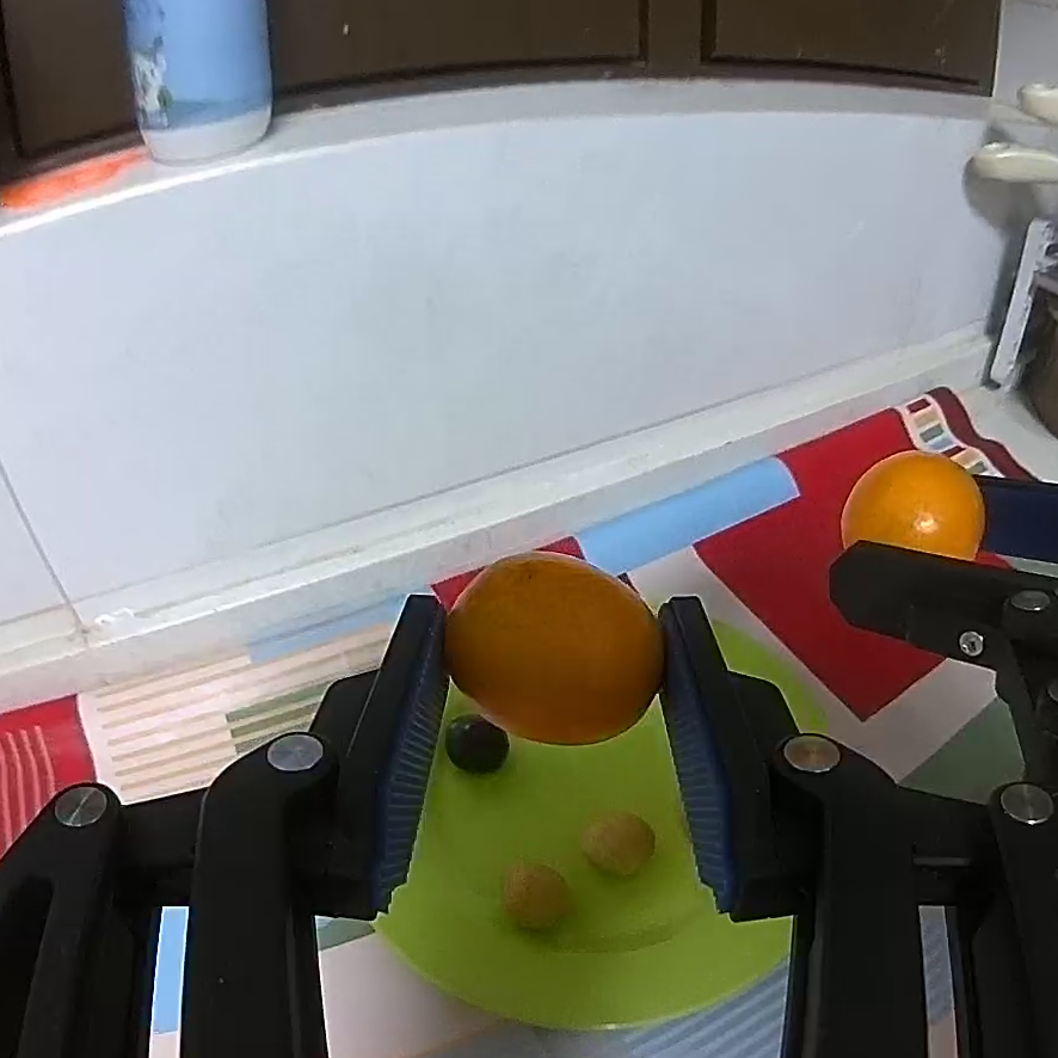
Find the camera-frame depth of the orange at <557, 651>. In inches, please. 4.0
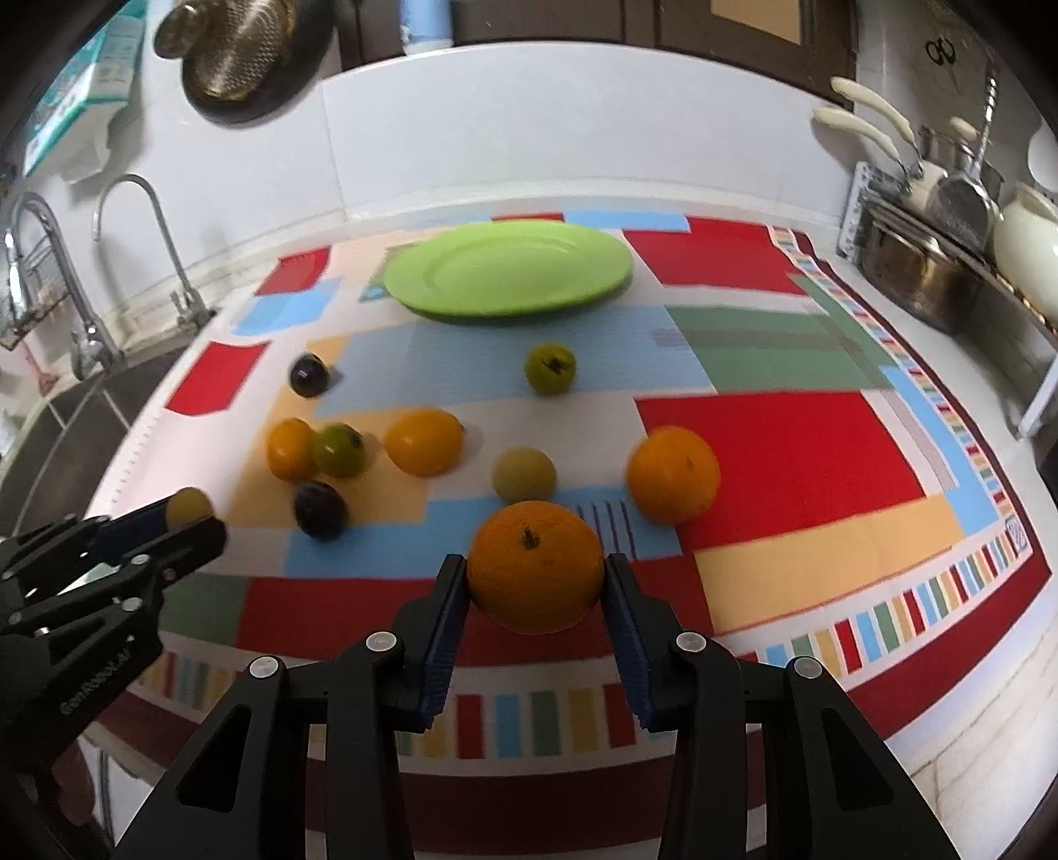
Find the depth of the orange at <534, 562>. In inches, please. 3.9
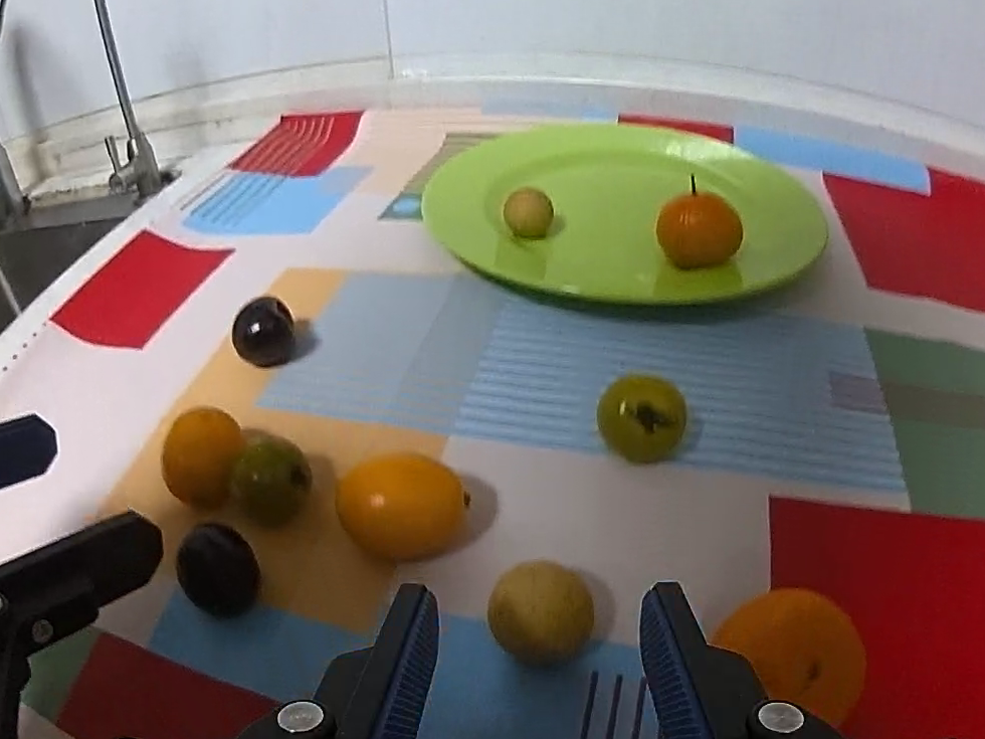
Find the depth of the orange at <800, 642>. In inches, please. 4.9
